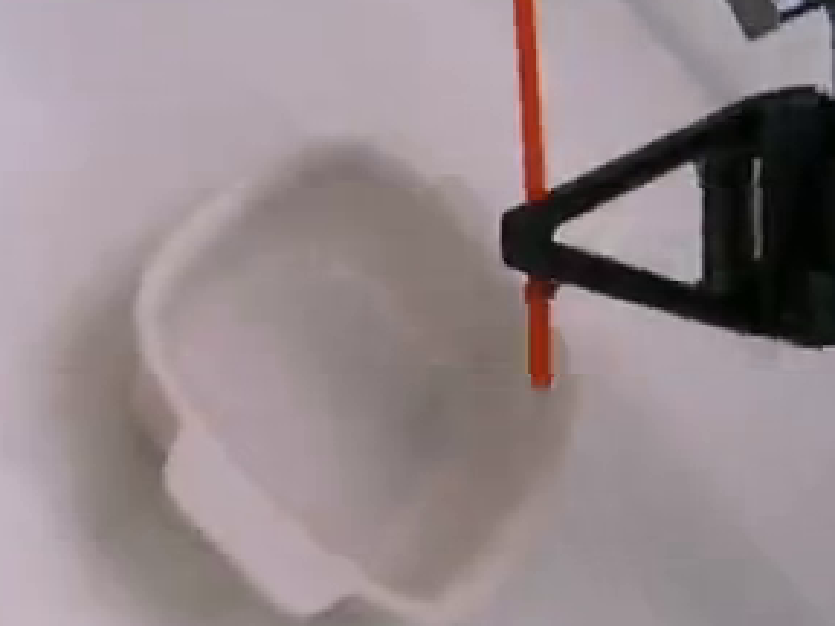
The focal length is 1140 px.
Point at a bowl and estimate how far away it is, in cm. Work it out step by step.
Location: (340, 392)
Edge pixels: (233, 191), (460, 615)
Span in the image = √((460 - 233)² + (615 - 191)²) = 481 px
Actual span ≈ 15.8 cm
Distance from the camera = focal length · actual span / span in the image = 1140 · 15.8 / 481 = 37.4 cm
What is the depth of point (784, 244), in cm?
30.6
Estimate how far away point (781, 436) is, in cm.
63.3
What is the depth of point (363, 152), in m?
0.427
